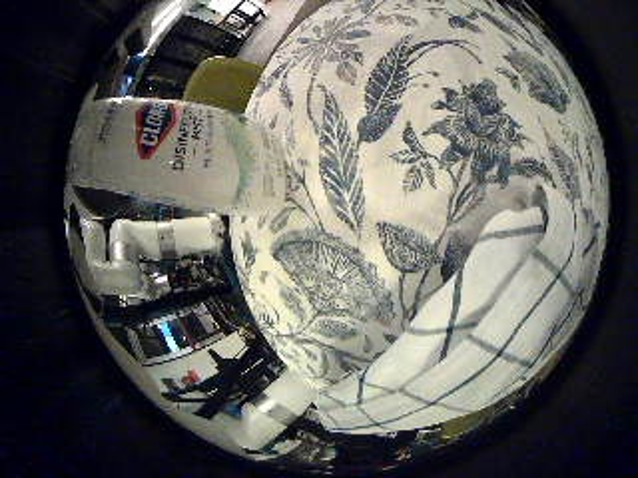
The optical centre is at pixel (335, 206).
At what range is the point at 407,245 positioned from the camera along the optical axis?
93 millimetres

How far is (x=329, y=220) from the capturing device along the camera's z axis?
4.61 inches

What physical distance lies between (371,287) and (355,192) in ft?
0.243

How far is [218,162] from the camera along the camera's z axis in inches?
3.05

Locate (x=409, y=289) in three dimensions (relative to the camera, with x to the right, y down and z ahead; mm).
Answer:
(51, 63, 92)

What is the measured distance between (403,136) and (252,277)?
0.763 ft

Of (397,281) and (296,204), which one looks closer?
(397,281)

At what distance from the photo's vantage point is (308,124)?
12.4 centimetres

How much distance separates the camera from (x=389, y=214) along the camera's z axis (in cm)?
9.8

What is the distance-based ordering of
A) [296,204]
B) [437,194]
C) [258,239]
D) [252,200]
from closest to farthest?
[437,194]
[252,200]
[296,204]
[258,239]

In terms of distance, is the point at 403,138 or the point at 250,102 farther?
the point at 250,102

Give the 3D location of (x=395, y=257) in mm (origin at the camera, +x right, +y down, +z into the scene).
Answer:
(39, 39, 96)

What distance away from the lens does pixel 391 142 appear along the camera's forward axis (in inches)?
3.78

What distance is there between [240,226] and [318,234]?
125 mm

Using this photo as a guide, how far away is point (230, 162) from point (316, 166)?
65 mm

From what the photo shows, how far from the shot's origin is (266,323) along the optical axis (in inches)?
6.74

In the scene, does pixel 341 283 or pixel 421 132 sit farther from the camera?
pixel 341 283

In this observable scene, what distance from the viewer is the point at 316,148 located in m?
0.121

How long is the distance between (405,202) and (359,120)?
0.068 metres

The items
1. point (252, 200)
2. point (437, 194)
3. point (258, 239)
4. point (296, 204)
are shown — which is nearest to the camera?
point (437, 194)

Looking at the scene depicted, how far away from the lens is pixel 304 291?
0.133 m

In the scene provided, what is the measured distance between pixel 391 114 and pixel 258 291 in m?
0.248

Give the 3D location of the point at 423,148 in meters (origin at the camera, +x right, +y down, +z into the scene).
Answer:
(0.056, -0.035, 0.087)
